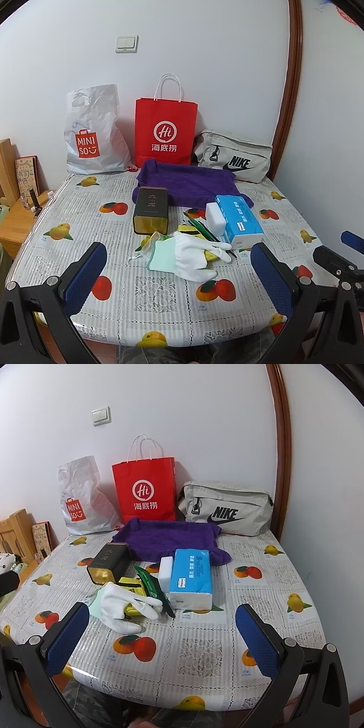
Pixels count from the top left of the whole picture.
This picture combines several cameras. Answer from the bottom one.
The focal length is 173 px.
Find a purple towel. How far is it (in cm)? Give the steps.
Location: (170, 536)
Opposite edges: (112, 538), (217, 545)
Size in the image = √((217 - 112)² + (545 - 538)²) = 105 px
Real size ≈ 35.3 cm
Distance = focal length × real size / size in the image = 173 × 35.3 / 105 = 58.2 cm
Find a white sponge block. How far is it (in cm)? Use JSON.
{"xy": [166, 573], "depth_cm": 39.3}
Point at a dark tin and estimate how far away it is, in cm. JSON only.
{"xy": [110, 567], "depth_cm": 40.7}
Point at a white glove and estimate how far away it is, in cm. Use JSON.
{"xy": [113, 600], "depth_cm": 32.4}
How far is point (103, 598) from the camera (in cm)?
32.7
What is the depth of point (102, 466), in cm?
70.1
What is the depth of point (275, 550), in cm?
51.0
